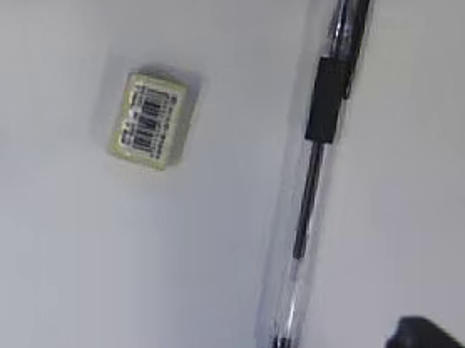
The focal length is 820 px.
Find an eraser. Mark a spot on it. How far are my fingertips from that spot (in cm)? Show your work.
Where the fingertips would meet: at (161, 344), depth ~ 12.1 cm
Eraser: at (154, 119), depth ~ 29.5 cm
Ahead = object depth - fingertip depth = 29.5 - 12.1 = 17.4 cm
Right of the fingertips ~ -0.4 cm
Down from the fingertips ~ -4.4 cm
Distance = sqrt(ahead**2 + right**2 + down**2) = sqrt(17.4**2 + (-0.4)**2 + (-4.4)**2) = 18.0 cm
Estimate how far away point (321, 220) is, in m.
0.30
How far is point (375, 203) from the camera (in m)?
0.30
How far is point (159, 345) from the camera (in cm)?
31.4
